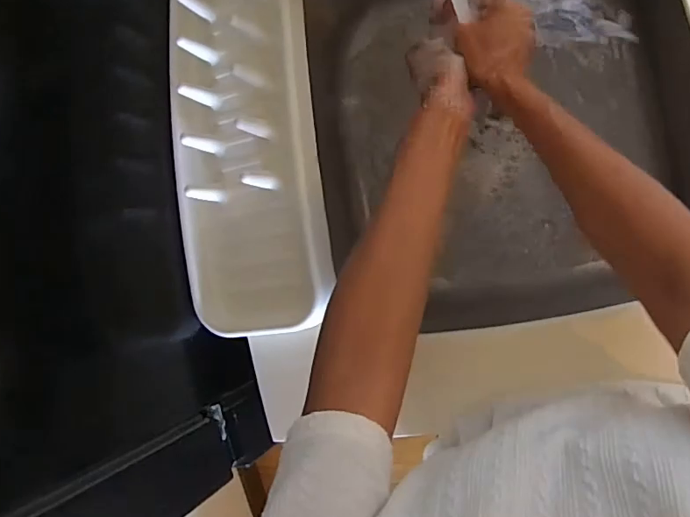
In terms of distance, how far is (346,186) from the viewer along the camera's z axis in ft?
2.080

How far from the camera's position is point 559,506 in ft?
0.752

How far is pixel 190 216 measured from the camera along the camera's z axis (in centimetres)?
50.0

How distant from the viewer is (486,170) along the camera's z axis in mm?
617

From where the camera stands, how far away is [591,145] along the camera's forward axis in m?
0.336

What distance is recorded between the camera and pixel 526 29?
420 mm

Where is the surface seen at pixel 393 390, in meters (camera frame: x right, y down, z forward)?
(0.029, 0.086, 0.343)

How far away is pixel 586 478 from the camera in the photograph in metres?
0.231

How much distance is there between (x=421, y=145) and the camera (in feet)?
1.333

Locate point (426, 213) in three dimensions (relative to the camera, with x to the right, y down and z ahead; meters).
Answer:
(0.060, -0.033, 0.396)

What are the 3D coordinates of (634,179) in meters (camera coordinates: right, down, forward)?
(0.182, -0.049, 0.303)

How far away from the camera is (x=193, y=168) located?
0.507 m
